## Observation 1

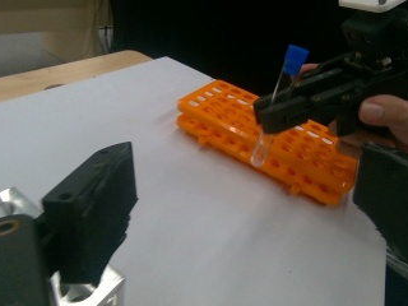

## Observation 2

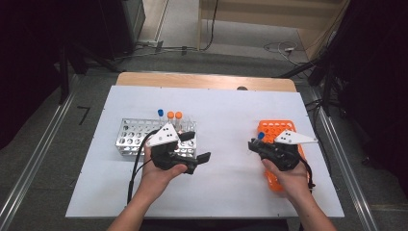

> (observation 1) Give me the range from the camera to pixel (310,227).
306mm, roughly.
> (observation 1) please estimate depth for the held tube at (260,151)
The held tube at (260,151) sits about 266mm away.
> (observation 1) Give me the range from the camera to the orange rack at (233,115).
Somewhere near 373mm.
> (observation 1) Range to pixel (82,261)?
The camera is 69mm from pixel (82,261).
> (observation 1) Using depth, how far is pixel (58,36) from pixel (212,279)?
About 2071mm apart.
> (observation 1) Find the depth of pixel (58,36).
Roughly 1844mm from the viewpoint.
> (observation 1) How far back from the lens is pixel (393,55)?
I'd estimate 220mm.
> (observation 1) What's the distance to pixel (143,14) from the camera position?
Its depth is about 1336mm.
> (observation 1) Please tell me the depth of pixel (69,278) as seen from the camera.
Maybe 71mm.
